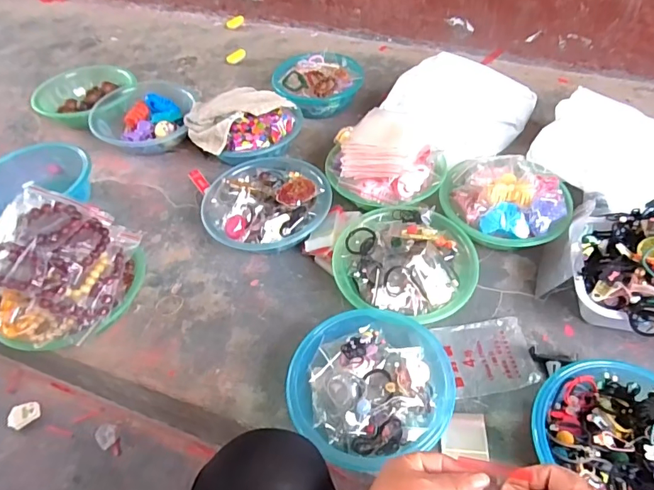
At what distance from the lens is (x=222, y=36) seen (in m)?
1.52

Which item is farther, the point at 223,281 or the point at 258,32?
the point at 258,32

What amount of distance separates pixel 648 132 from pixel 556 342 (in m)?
0.53

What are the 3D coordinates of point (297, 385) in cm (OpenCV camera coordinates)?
(-3.9, 19.4, 64.8)

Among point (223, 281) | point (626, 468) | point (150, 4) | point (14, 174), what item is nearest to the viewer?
point (626, 468)

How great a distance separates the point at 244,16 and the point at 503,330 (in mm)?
1325

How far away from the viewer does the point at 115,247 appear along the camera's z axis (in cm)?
77.0

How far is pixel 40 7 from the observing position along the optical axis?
5.626 feet

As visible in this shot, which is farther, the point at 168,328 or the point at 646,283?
the point at 168,328

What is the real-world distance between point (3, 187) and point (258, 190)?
52.7 cm

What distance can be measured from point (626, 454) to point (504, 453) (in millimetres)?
149

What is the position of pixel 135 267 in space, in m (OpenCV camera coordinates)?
(-0.318, 0.038, 0.804)

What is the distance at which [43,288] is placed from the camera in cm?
69.9

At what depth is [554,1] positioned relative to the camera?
1.17 meters

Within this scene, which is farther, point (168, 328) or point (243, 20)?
point (243, 20)

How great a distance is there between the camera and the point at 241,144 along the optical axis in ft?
3.25

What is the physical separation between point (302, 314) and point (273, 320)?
0.162 feet

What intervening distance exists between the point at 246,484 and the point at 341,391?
264mm

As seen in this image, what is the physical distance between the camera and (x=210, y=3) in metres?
1.59

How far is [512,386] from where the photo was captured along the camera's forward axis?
0.68m

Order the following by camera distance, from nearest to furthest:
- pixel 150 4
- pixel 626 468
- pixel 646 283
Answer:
pixel 626 468, pixel 646 283, pixel 150 4

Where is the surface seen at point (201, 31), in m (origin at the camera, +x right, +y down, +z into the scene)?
(-0.402, -0.691, 1.540)

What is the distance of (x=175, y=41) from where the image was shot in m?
1.49
